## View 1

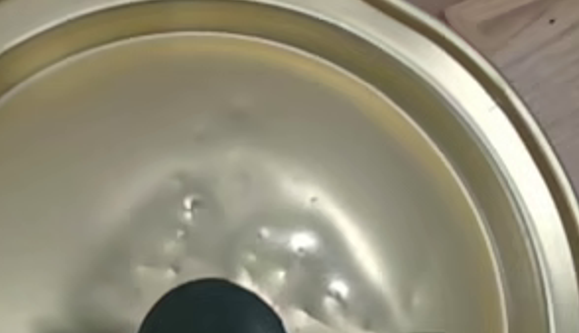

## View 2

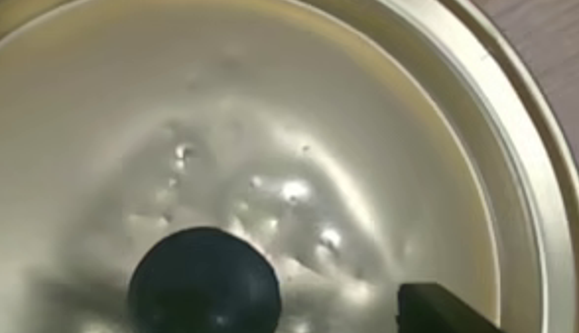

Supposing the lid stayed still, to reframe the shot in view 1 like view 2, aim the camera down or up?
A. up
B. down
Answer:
B. down
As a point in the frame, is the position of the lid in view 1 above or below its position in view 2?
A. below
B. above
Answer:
A. below
